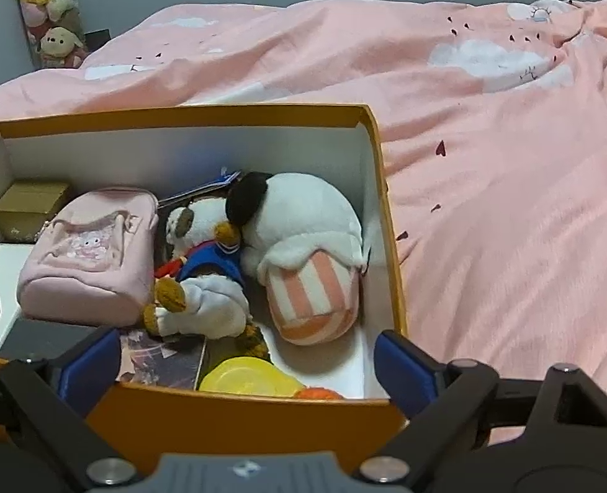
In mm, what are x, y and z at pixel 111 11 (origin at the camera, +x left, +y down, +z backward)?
(855, -1077, -1796)

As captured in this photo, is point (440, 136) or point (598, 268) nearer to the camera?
point (598, 268)

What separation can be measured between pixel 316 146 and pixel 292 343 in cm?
13.4

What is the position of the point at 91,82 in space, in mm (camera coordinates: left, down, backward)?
(288, -227, -563)

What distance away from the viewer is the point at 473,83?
0.530 meters

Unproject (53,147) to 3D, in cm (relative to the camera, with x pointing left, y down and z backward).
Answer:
(19.7, -7.8, -32.4)

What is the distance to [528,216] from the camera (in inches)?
9.76

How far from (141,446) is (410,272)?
0.212 m

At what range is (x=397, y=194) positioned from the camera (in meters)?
0.396

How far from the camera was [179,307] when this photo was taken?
25.0 cm

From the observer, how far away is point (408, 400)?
0.350 feet

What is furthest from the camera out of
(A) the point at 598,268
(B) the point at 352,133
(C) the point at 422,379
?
(B) the point at 352,133

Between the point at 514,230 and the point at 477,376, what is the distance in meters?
0.177

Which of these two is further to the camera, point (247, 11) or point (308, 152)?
point (247, 11)

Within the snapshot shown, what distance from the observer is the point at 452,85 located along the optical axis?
519 mm

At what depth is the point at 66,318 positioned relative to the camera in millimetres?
266

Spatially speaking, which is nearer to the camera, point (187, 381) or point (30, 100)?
point (187, 381)

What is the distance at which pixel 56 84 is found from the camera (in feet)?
1.840

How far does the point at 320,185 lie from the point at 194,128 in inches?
3.84

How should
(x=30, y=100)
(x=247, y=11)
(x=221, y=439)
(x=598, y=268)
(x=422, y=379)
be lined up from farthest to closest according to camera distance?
(x=247, y=11)
(x=30, y=100)
(x=598, y=268)
(x=221, y=439)
(x=422, y=379)

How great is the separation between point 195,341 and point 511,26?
0.787 m

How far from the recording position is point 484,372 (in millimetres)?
94

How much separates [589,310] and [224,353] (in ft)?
0.671
